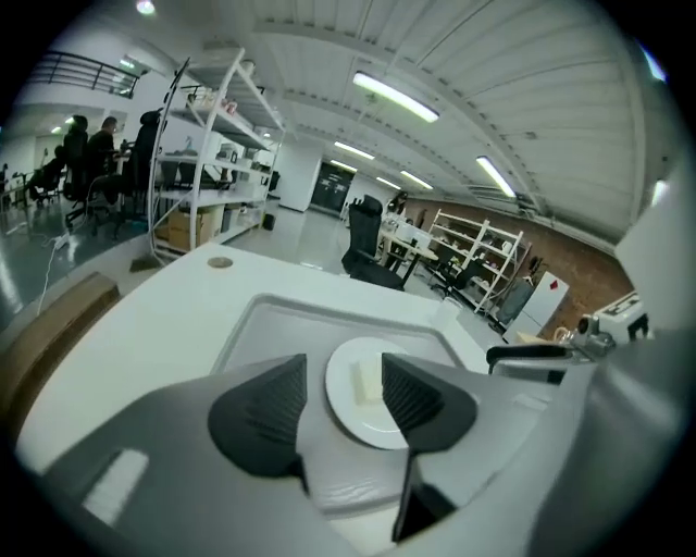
Is the plate near <370, 425> located more distant from the camera compared to the surface at <323, 255>?
Answer: No.
what depth is the surface at <339, 163> at
Reply in plain English.
Answer: It's about 390 cm away.
Which is at less depth: the surface at <355, 246> or the surface at <307, 254>? Reply in plain English.
Answer: The surface at <355, 246> sits closer.
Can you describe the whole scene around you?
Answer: A gripper with two black fingers is held over a white table, where a white plate holding a pale block sits on a gray tray. Beyond the table is a large indoor workspace with office chairs, desks and white shelving units. Long bright lights hang from the ceiling, and a person is at the left in the background.
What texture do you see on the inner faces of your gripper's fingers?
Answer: They have fine ridges.
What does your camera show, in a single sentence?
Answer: A gripper's black fingers reach toward a pale block on a white plate in a gray tray, with a large open workspace behind.
